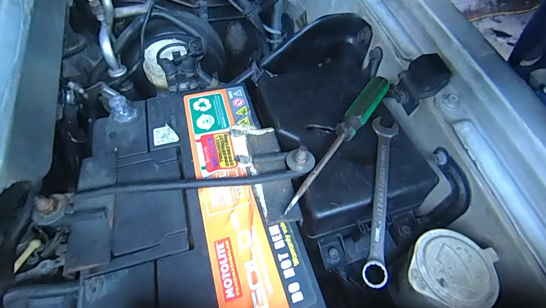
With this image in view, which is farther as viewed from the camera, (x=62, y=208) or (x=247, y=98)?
(x=247, y=98)

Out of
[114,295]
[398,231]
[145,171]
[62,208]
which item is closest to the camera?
[114,295]

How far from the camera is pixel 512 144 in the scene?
9.21 inches

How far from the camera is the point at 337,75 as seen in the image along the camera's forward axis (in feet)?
1.062

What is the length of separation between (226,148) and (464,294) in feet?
0.714

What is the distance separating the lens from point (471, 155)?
238mm

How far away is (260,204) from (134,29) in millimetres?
409

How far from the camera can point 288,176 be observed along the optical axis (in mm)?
244

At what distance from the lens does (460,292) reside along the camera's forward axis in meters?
0.197

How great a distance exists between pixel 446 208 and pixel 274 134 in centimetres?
18.1

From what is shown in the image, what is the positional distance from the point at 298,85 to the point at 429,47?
0.462ft

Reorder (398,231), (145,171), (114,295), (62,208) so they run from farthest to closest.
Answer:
(398,231) > (145,171) > (62,208) > (114,295)

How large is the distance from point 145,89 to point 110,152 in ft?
0.891

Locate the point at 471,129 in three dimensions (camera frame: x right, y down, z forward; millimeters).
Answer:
(178, -22, 250)

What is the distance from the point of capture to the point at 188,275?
19.9 cm

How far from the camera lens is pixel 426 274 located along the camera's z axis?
0.672 ft

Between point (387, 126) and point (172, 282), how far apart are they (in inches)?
9.04

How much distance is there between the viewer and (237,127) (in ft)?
0.922

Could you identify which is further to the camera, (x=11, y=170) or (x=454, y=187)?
(x=454, y=187)

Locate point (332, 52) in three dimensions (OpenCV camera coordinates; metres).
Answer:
(0.080, -0.137, 0.375)

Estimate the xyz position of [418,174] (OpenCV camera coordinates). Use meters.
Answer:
(0.128, 0.018, 0.246)

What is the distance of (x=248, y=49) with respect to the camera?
0.700 m

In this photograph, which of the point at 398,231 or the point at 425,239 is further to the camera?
the point at 398,231
